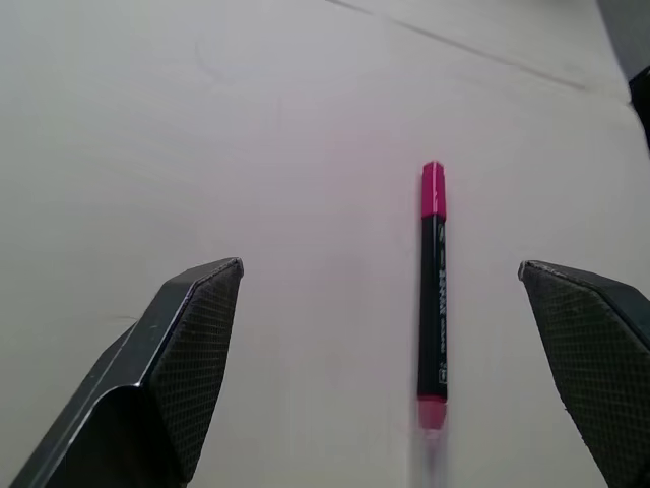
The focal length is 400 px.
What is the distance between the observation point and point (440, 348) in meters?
0.183

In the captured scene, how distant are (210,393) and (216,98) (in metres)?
0.178

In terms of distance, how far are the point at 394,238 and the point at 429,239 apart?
0.018 m

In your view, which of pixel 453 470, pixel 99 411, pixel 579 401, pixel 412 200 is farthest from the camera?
pixel 412 200

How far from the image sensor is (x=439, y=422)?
17.4 centimetres

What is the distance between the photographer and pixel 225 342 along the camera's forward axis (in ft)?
0.296

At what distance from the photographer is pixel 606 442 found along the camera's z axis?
70 millimetres

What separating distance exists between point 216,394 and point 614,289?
8.0 cm

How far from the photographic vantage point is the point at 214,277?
3.30 inches

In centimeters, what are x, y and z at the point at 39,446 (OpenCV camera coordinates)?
(-3.7, 2.7, 5.2)

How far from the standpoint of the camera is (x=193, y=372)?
7.0cm

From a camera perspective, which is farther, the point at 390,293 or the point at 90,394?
the point at 390,293

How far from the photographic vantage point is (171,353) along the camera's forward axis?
63 mm

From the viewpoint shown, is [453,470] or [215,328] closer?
[215,328]

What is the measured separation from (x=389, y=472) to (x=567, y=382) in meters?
0.109

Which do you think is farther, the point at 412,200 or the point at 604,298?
the point at 412,200

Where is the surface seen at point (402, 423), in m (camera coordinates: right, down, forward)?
(0.036, 0.079, 0.175)

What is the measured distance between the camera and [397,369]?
183 mm

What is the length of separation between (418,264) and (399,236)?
0.059 ft

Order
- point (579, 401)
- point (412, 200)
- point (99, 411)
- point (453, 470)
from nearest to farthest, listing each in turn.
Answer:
point (99, 411)
point (579, 401)
point (453, 470)
point (412, 200)

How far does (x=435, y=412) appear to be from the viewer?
0.574ft

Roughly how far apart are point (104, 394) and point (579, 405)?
3.33 inches

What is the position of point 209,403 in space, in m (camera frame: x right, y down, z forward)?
(-0.021, 0.031, 0.077)
